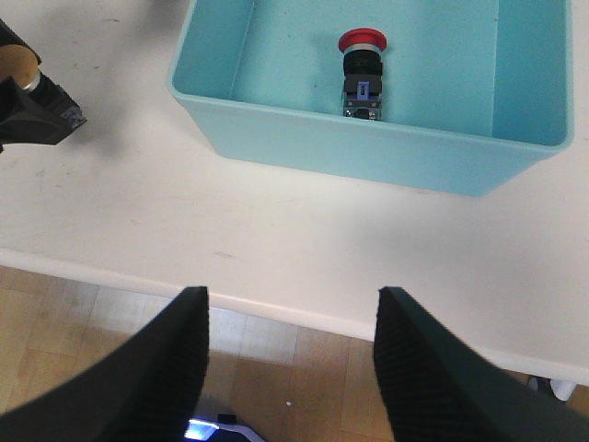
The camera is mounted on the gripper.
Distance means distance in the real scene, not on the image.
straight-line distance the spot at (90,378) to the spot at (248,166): 12 inches
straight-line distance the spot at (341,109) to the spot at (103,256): 9 inches
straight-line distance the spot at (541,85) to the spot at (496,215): 4 inches
